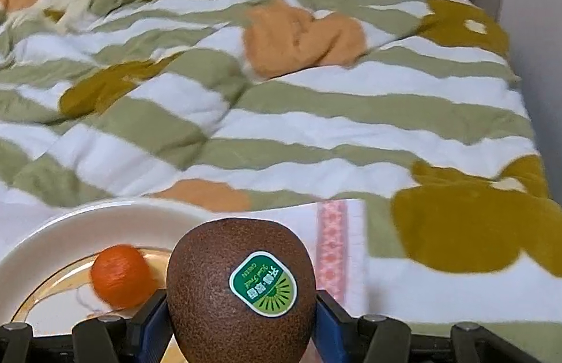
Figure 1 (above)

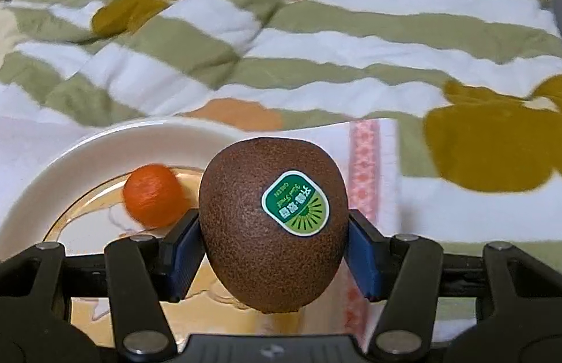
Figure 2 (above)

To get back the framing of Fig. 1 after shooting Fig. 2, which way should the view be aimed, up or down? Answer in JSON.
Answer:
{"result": "up"}
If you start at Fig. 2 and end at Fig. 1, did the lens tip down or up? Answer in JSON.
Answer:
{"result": "up"}
